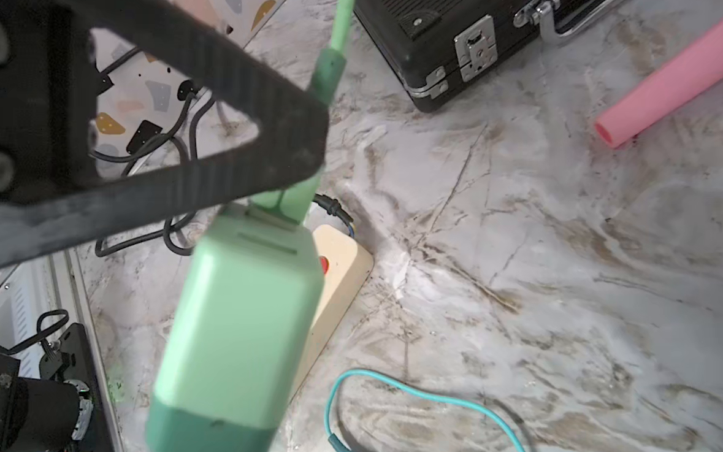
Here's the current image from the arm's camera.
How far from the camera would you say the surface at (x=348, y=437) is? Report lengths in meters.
0.275m.
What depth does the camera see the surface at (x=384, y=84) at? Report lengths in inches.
15.3in.
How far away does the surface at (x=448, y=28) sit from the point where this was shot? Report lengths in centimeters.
30.1cm.
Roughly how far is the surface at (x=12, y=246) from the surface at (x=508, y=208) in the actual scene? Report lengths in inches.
11.0in.
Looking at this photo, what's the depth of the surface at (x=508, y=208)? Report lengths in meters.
0.296m.
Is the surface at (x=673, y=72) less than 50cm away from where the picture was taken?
Yes.
